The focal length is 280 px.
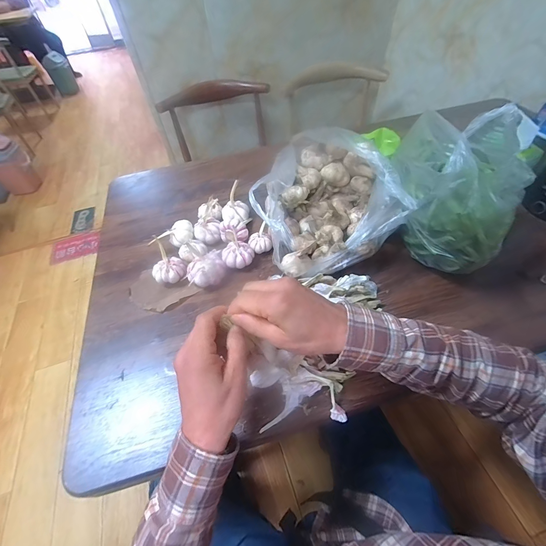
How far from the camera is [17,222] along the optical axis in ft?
6.863

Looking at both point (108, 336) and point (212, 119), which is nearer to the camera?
point (108, 336)

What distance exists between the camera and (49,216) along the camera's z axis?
2.056 m

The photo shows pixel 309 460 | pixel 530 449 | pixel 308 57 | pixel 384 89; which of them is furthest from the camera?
pixel 384 89

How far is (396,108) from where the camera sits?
1408 millimetres

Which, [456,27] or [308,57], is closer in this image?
[456,27]

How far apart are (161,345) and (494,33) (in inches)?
53.00

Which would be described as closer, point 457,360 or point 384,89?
point 457,360

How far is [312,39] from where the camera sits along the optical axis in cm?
121.5

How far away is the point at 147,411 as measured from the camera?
0.381m

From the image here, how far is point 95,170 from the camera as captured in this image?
2.366 m

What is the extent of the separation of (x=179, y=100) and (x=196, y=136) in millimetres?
200

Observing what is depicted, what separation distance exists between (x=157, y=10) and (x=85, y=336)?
1165 millimetres

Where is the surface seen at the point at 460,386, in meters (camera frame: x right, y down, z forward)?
(0.190, 0.115, 0.284)

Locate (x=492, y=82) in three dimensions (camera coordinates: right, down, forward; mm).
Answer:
(758, -659, 968)

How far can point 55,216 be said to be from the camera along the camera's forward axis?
6.684 feet

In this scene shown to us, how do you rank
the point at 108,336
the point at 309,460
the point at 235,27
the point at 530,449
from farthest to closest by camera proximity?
the point at 235,27 > the point at 309,460 > the point at 108,336 > the point at 530,449

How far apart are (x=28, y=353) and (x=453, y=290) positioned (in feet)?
5.419

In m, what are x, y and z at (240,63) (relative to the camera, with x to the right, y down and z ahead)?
(-0.141, -0.899, 1.203)

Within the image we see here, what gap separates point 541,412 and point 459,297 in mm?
213

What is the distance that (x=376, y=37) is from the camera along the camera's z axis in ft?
4.095

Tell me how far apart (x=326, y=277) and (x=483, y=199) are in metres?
0.235

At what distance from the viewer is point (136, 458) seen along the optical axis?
34.7 centimetres
